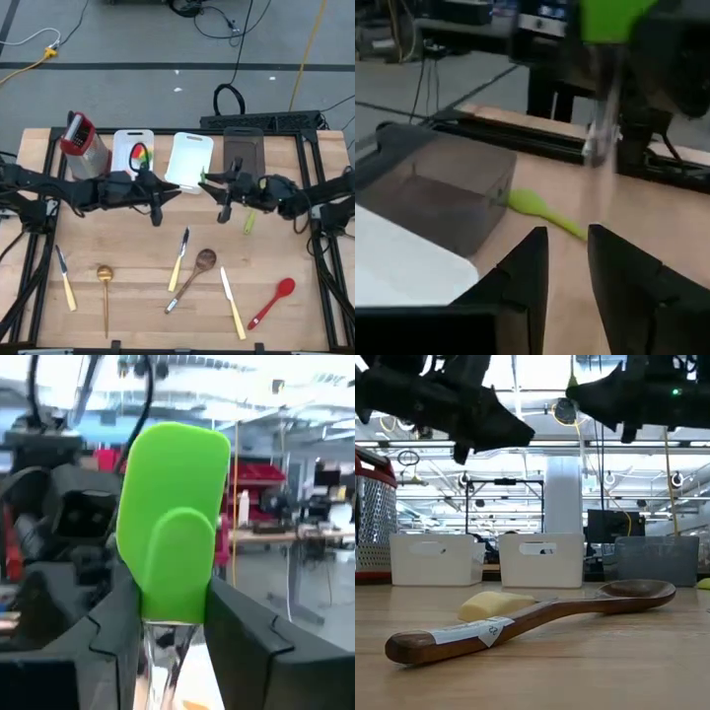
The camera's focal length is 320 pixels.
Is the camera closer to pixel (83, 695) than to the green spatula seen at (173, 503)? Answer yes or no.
yes
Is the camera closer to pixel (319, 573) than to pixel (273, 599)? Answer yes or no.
no
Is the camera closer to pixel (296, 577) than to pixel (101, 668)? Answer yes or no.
no
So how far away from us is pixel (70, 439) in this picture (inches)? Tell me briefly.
Pixel (70, 439) is at a depth of 10.4 inches.
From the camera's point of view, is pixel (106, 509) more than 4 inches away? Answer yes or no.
yes
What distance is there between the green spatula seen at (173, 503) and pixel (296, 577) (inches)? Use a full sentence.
The actual distance between the green spatula seen at (173, 503) and pixel (296, 577) is close to 124.8 inches.
